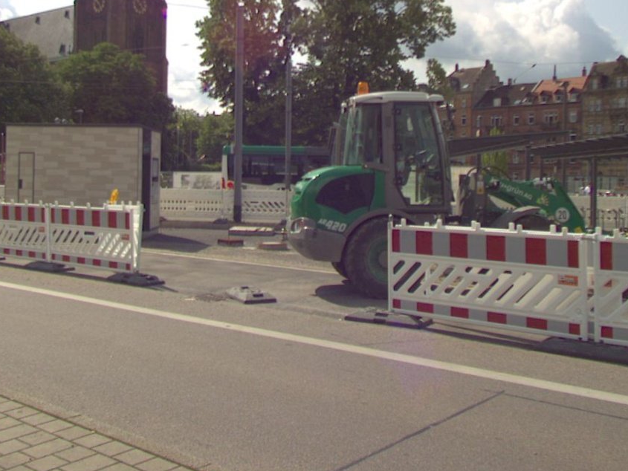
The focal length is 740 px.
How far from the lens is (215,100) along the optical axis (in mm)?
58976

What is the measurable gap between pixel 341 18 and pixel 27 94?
1291 inches

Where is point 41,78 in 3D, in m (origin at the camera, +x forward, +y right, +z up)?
(67.47, -25.90, 14.46)

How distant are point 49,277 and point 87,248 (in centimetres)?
459

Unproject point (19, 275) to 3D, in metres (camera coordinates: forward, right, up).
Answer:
(11.55, -4.69, -0.63)

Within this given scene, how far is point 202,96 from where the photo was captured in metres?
59.3

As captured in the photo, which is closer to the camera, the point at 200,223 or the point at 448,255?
the point at 448,255

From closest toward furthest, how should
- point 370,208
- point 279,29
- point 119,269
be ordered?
point 370,208, point 119,269, point 279,29

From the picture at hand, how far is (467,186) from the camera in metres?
10.7

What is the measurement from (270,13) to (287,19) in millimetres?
3333

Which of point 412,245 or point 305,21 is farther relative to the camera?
point 305,21

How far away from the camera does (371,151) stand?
32.9ft

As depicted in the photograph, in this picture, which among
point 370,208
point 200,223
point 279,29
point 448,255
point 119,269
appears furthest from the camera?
point 279,29

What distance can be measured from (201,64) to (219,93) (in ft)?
8.90

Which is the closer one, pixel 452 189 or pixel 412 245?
pixel 412 245

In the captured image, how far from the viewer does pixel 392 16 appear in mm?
57527

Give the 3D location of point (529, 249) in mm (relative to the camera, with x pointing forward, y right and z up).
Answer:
(7401, 2044, -111)

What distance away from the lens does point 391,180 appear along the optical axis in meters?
8.33

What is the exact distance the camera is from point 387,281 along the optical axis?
386 inches

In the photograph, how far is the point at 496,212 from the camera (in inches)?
413

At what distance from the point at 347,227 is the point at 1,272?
19.3ft

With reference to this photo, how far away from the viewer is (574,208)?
1060cm

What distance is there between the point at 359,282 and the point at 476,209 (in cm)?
193
